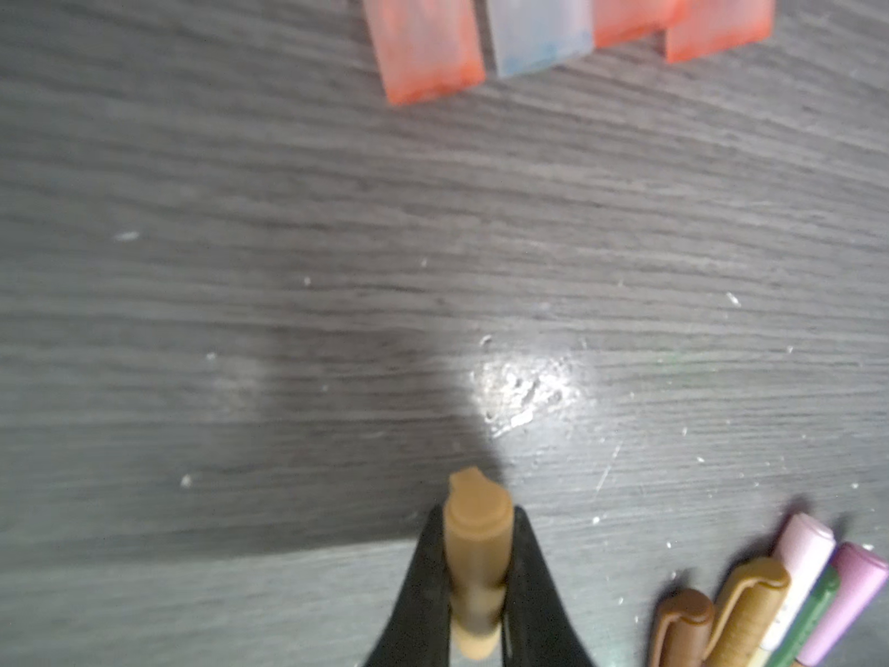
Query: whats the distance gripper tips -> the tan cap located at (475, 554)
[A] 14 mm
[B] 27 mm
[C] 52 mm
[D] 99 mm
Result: B
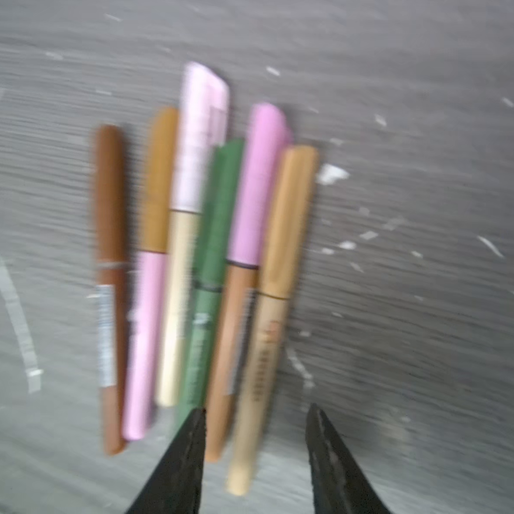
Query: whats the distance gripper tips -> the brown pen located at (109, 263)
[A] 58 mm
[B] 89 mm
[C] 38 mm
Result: B
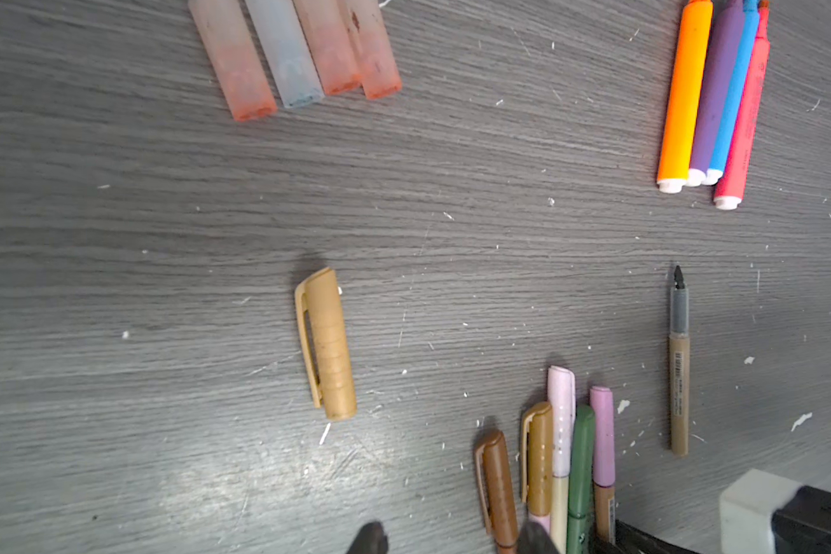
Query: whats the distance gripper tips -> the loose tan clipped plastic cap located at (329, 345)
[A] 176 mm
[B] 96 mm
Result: B
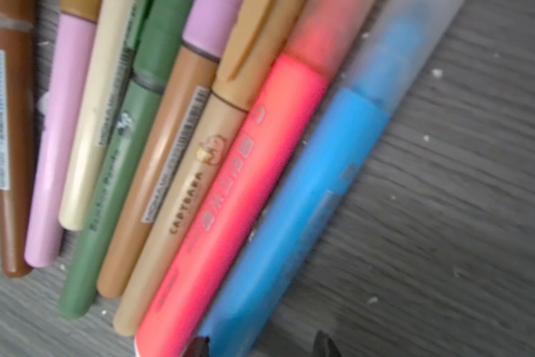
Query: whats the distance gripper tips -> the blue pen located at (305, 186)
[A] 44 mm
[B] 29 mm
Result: A
